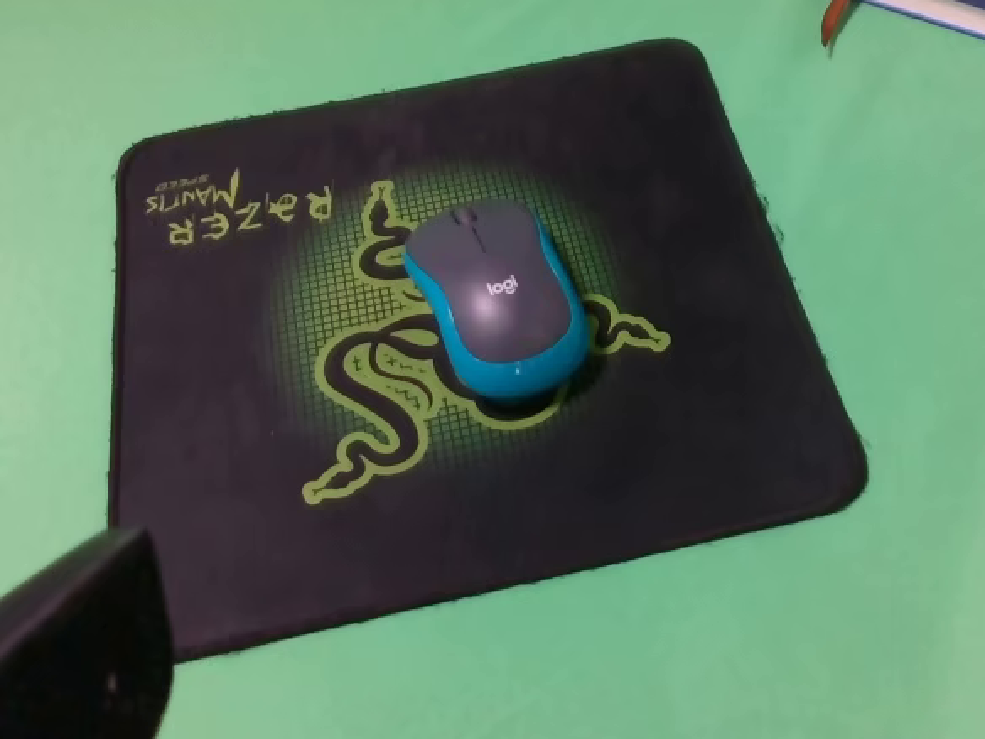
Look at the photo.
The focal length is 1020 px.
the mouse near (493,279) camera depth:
0.367m
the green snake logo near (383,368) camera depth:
0.392m
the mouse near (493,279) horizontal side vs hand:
Left
